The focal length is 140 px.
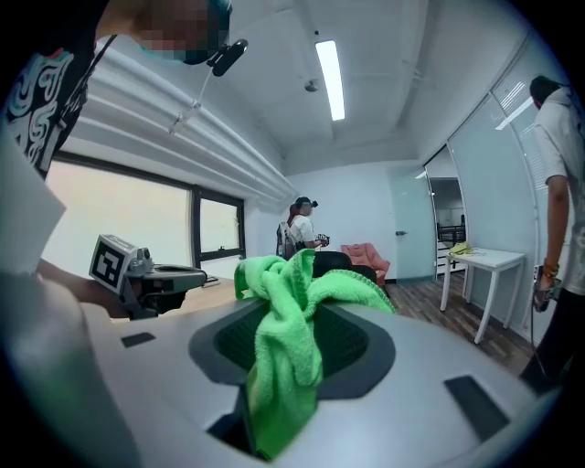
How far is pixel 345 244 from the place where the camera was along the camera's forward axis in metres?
2.733

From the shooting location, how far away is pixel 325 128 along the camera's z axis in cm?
251.6

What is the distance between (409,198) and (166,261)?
403.0cm

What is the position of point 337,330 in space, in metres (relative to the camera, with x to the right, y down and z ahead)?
(0.029, 0.065, 0.074)

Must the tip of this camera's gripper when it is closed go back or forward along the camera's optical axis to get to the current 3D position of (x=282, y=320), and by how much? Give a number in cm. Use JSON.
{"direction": "back", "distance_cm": 2.6}

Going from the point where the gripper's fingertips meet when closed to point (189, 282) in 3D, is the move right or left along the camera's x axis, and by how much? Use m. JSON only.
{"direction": "left", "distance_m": 0.167}

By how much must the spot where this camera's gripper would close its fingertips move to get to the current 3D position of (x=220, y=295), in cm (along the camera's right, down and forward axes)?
(-45.9, 37.3, 66.7)

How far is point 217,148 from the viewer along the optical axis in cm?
119.4

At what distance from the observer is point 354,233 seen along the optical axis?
2.677 metres

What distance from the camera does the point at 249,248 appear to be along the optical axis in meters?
2.359

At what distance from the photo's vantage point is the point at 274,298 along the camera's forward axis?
0.089 metres

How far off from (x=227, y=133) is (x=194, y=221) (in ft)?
3.589

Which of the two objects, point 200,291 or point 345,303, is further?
point 200,291

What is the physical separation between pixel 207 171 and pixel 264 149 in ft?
4.931

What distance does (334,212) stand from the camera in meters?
2.841

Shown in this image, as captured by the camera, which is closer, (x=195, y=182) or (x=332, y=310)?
(x=332, y=310)

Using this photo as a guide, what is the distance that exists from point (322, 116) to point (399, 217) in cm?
251.8

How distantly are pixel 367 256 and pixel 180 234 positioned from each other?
291.1 centimetres

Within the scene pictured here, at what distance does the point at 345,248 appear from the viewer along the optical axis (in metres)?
2.597

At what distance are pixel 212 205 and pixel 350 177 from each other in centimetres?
269.2

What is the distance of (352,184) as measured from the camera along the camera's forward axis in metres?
2.712

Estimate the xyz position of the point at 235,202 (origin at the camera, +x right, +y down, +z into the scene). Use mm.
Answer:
(-1003, -476, 2258)

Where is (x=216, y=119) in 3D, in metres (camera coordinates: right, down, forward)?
(-0.628, -0.905, 0.850)

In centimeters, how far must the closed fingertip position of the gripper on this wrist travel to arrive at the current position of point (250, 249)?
237.9

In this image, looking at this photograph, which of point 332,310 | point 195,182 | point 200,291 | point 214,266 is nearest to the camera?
point 332,310

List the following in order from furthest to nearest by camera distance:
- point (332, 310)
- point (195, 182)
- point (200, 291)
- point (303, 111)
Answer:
1. point (303, 111)
2. point (195, 182)
3. point (200, 291)
4. point (332, 310)

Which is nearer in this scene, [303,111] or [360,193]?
[303,111]
